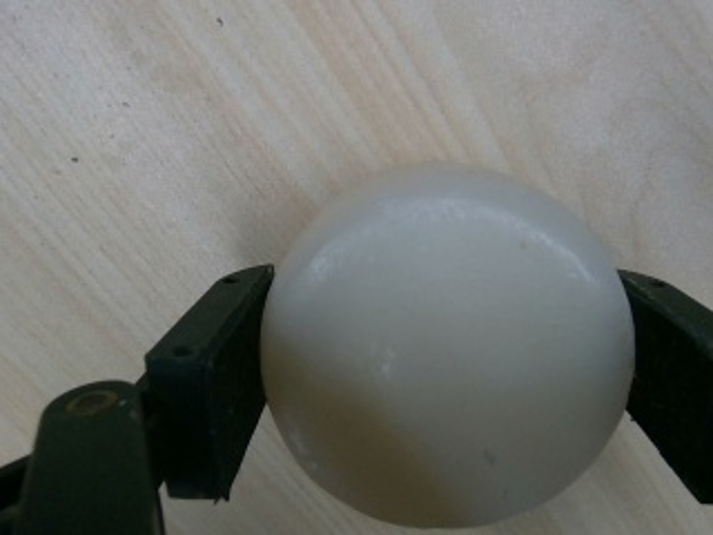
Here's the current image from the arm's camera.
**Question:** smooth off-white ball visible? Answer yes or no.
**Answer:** yes

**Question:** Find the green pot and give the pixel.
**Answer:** no green pot in this image

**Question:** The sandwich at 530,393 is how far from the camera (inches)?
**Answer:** not in the image

